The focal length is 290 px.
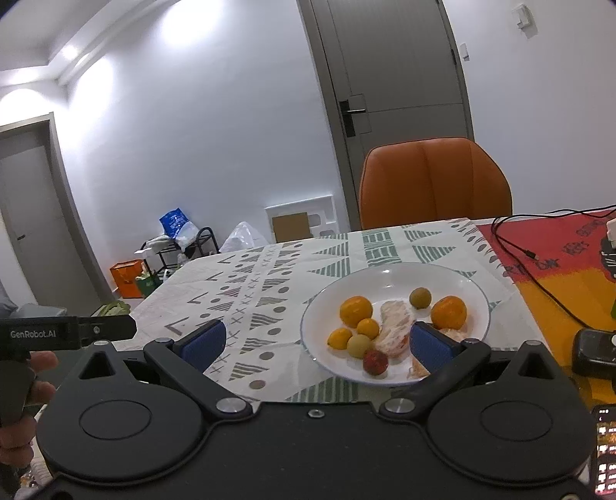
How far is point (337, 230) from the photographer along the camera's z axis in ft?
6.193

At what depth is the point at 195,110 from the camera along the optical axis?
1.693 m

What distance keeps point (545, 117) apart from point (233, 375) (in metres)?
1.229

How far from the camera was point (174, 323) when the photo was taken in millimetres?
428

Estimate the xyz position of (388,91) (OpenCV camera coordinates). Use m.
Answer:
(0.433, -0.981, 1.499)

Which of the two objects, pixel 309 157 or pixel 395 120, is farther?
pixel 309 157

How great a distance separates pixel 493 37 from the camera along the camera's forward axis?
32.63 inches

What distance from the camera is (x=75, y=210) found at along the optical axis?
6.477 ft

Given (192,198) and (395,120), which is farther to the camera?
(192,198)

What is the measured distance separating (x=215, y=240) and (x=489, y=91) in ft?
6.765

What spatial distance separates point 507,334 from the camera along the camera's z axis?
25.6cm

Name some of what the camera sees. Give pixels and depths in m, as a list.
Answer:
- plate (389, 275): 0.378 m
- red fruit (375, 361): 0.257 m

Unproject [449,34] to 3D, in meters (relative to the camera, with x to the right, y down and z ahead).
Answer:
(0.826, -1.363, 1.248)

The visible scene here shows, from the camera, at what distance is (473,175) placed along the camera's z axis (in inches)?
29.98

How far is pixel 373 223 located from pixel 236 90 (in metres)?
1.457

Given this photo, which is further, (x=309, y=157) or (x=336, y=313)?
(x=309, y=157)

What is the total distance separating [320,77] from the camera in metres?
1.519

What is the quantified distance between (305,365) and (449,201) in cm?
72.2
